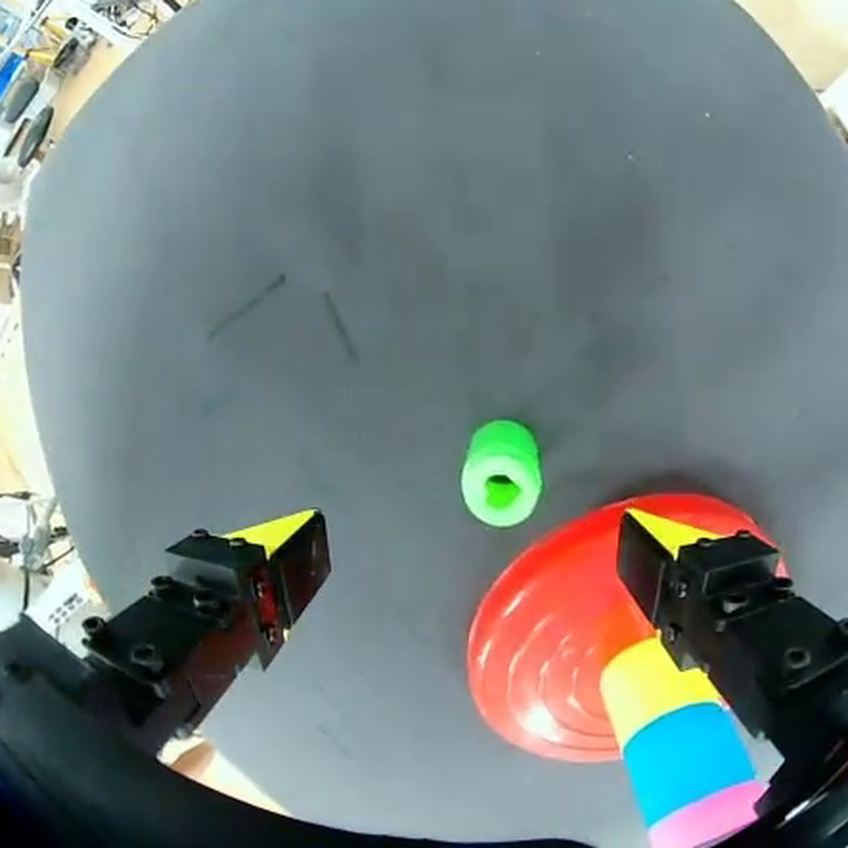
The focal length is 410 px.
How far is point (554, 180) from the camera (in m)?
0.164
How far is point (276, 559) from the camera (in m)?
0.079
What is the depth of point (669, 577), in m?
0.081
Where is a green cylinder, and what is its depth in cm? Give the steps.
Location: (502, 475)
Endpoints: (462, 473), (540, 473)
Apparent size = 540 - 462 = 78 px
True size: about 2.3 cm
Distance = focal length * true size / apparent size = 410 * 2.3 / 78 = 12.1 cm
